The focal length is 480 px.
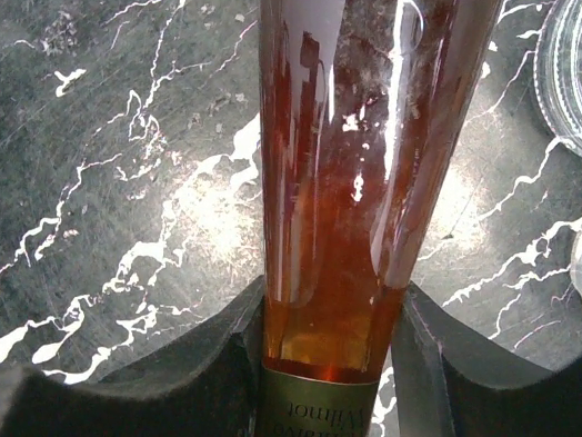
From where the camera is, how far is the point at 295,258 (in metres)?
0.12

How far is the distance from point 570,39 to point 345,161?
5.97 inches

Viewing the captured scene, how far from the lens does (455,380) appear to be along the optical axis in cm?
6.5

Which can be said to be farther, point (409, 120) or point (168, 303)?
point (168, 303)

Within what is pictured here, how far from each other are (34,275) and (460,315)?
20.2cm

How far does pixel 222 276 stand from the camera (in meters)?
0.23

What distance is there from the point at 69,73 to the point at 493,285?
0.707ft

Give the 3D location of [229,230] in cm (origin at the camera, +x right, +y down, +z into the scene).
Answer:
(-2.8, 0.6, 22.6)

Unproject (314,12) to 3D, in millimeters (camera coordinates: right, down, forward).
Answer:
(5, -45, 106)

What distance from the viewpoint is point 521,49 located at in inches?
8.13

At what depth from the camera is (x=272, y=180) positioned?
120 millimetres

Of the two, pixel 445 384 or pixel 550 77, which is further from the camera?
pixel 550 77

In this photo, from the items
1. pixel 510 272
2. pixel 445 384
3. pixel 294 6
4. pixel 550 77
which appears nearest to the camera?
pixel 445 384

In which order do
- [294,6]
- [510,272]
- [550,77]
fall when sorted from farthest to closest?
[510,272], [550,77], [294,6]

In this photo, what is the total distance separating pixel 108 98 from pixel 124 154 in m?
0.03

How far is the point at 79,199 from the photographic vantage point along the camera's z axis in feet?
0.74

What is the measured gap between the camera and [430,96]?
0.363 feet

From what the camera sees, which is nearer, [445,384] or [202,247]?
[445,384]

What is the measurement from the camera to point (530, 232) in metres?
0.22

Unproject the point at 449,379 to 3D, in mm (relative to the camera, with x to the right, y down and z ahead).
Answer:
(23, 24, 68)

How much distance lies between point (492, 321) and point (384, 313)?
13.6 cm

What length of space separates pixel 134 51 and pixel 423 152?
0.15 m

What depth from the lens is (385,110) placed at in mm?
108
